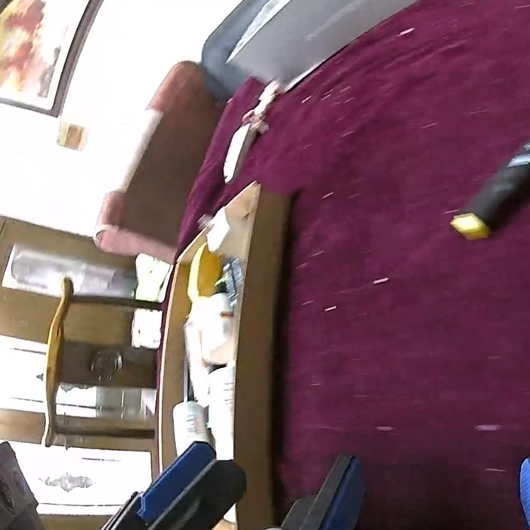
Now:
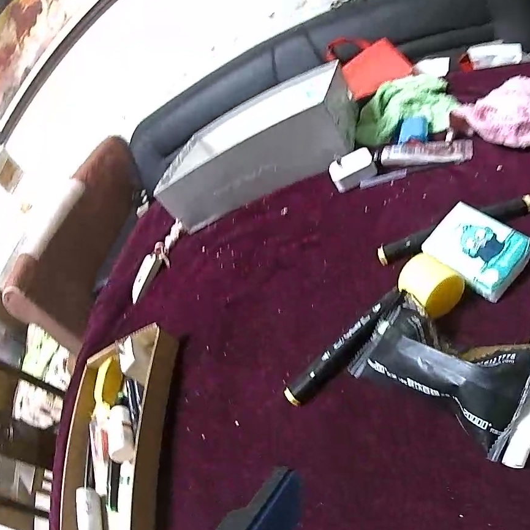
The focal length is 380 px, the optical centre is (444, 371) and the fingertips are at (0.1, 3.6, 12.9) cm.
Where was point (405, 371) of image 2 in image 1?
out of view
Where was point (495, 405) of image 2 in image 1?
out of view
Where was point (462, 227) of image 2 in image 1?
out of view
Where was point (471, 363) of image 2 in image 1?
out of view
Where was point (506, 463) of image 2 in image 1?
out of view
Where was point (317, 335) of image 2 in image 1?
[491, 145]
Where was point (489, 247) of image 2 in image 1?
out of view
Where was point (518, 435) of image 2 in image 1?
out of view
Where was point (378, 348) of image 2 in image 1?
out of view
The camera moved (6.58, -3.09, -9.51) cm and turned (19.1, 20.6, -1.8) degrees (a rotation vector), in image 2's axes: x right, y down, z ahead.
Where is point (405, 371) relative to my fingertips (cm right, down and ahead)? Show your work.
Same point in image 1: out of view, so can't triangulate
Depth ≈ 24.2 cm
Right of the camera = (x - centre x) · depth / focal length = (405 - 444) · 24.2 / 380 = -2.5 cm
Down from the camera = (y - centre y) · depth / focal length = (371 - 371) · 24.2 / 380 = 0.0 cm
Offset = (right, down, depth) - fingertips = (-2.5, 0.0, 24.2) - (0.1, 3.6, 12.9) = (-2.6, -3.6, 11.3) cm
Would the fingertips close on that exact spot? no
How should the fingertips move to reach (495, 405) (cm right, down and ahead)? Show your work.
Same point in image 1: out of view, so can't triangulate
Depth ≈ 21.2 cm
Right of the camera = (x - centre x) · depth / focal length = (495 - 444) · 21.2 / 380 = 2.8 cm
Down from the camera = (y - centre y) · depth / focal length = (405 - 371) · 21.2 / 380 = 1.9 cm
Offset = (right, down, depth) - fingertips = (2.8, 1.9, 21.2) - (0.1, 3.6, 12.9) = (2.7, -1.7, 8.3) cm
Would the fingertips close on that exact spot? no
